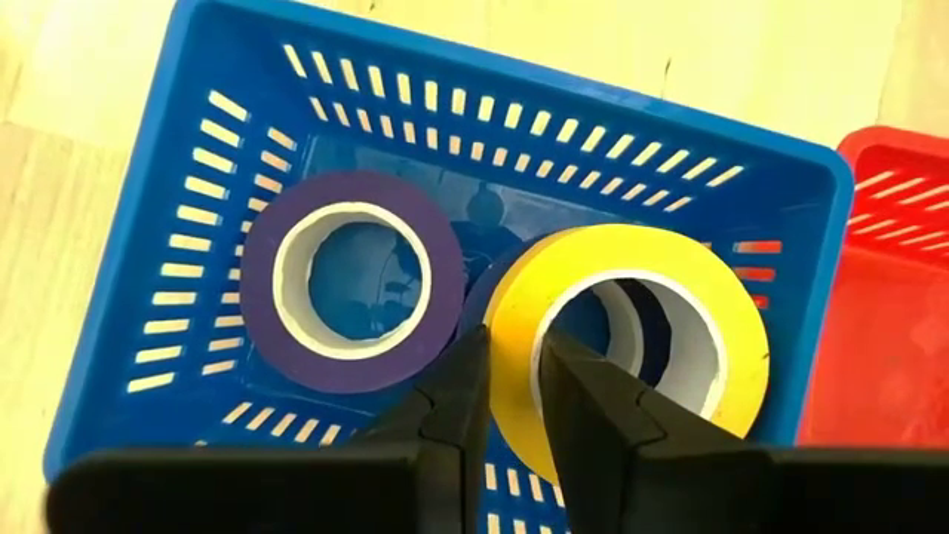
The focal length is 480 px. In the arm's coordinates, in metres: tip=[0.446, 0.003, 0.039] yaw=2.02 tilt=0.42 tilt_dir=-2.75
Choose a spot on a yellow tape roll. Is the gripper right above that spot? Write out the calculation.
Yellow tape roll: at (630, 356)
Going straight down, the gripper lands at: (518, 349)
Error right in the picture ≈ 0.033 m
Error up in the picture ≈ -0.005 m
Picture right, in the arm's axes = (cos(yaw), sin(yaw)) = (cos(2.02), sin(2.02)) = (-0.434, 0.901)
Picture up, in the arm's axes = (-sin(yaw), cos(yaw)) = (-0.901, -0.434)
Move = error right × picture right + error up × picture up = 0.033 × (-0.434, 0.901) + (-0.005) × (-0.901, -0.434) = (-0.010, 0.032) m
New position = tip + move = (0.446, 0.003) + (-0.010, 0.032) = (0.436, 0.035) m
Distance to move = √((-0.010)² + 0.032²) = 0.034 m
Lined up (within 0.02 m)? 0.034 ≥ 0.02, so no
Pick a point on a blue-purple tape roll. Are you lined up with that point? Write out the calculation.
Blue-purple tape roll: at (349, 282)
Going straight down, the gripper lands at: (518, 349)
Error right in the picture ≈ -0.049 m
Error up in the picture ≈ 0.016 m
Picture right, in the arm's axes = (cos(yaw), sin(yaw)) = (cos(2.02), sin(2.02)) = (-0.434, 0.901)
Picture up, in the arm's axes = (-sin(yaw), cos(yaw)) = (-0.901, -0.434)
Move = error right × picture right + error up × picture up = -0.049 × (-0.434, 0.901) + 0.016 × (-0.901, -0.434) = (0.007, -0.051) m
New position = tip + move = (0.446, 0.003) + (0.007, -0.051) = (0.453, -0.048) m
Distance to move = √(0.007² + (-0.051)²) = 0.051 m
Lined up (within 0.02 m)? 0.051 ≥ 0.02, so no
